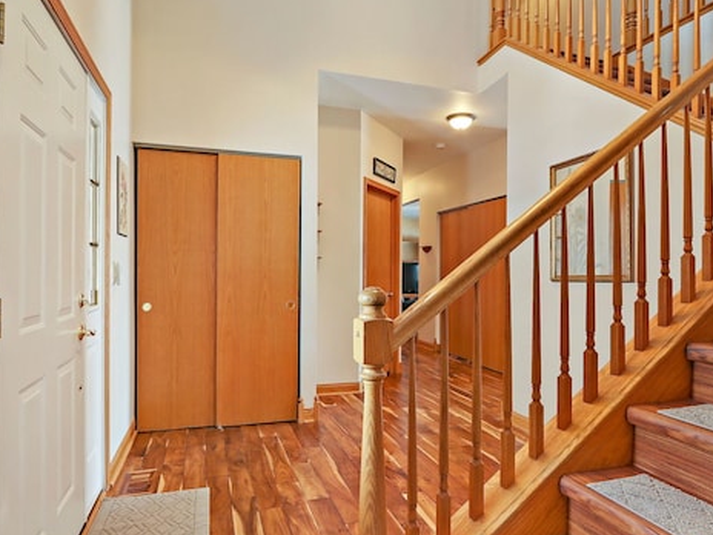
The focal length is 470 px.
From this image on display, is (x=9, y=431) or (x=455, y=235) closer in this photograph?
(x=9, y=431)

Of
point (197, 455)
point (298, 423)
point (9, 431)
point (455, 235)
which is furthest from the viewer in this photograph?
point (455, 235)

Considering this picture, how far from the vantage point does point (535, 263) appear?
146 centimetres

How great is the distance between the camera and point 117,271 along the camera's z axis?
2.78 m

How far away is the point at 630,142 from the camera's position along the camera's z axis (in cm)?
149

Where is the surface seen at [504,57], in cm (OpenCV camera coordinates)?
(115, -163, 359)

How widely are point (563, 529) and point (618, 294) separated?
75 cm

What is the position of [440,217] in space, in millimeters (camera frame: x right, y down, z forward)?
(1200, -719, 6668)

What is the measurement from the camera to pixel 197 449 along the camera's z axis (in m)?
3.00

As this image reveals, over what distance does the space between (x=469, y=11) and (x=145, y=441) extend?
13.6 ft

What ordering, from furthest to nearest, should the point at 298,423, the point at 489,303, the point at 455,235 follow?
the point at 455,235
the point at 489,303
the point at 298,423

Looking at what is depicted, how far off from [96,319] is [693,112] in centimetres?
313

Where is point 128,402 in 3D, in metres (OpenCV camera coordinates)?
(-1.48, 0.87, 3.07)

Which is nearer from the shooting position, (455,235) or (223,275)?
(223,275)

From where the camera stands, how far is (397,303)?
5187 mm

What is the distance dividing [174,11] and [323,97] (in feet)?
4.28

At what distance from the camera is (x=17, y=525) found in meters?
1.35

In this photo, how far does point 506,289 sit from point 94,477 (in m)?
2.05

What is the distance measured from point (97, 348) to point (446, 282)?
73.6 inches

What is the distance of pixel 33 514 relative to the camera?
1.46 meters

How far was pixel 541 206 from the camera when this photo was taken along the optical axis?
1.41m

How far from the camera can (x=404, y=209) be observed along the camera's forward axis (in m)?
8.16

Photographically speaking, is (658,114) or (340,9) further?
(340,9)
